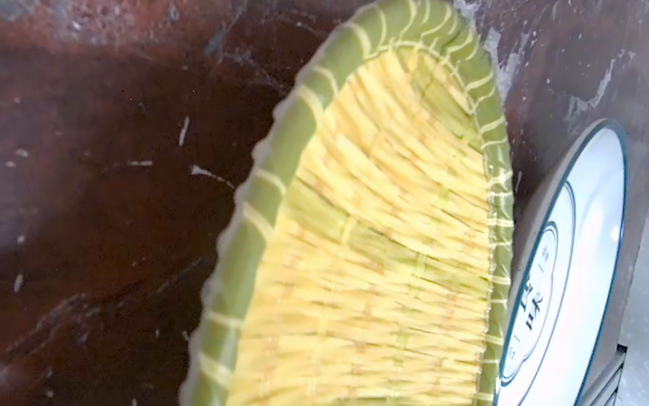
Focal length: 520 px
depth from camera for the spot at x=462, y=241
7.9 in
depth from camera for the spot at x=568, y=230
13.8 in
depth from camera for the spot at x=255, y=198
3.3 in
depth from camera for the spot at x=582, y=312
15.5 in
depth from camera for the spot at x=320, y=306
5.7 in
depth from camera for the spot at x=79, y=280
3.7 in
